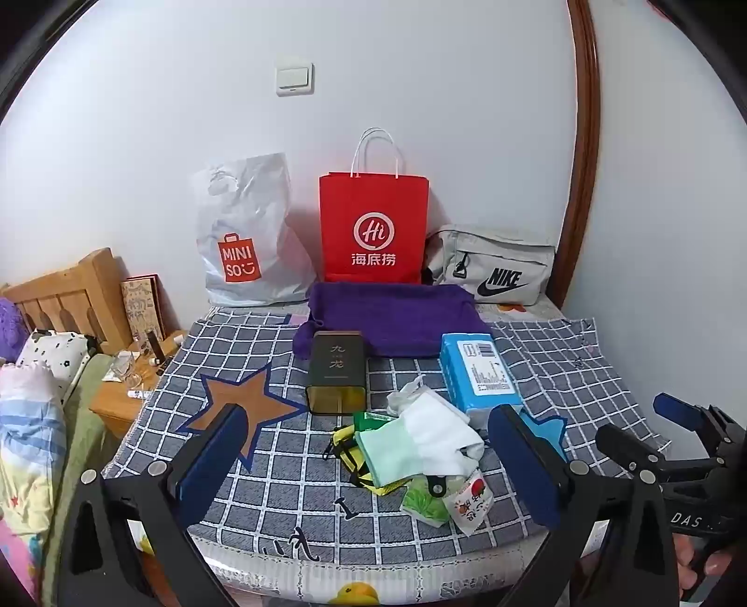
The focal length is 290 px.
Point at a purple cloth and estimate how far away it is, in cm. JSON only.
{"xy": [403, 321], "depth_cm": 58.4}
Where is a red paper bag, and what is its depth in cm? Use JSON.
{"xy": [374, 215], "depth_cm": 56.8}
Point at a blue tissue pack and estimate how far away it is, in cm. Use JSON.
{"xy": [478, 378], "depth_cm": 37.8}
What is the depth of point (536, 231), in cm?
72.0
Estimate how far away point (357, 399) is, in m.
0.37
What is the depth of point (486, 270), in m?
0.62
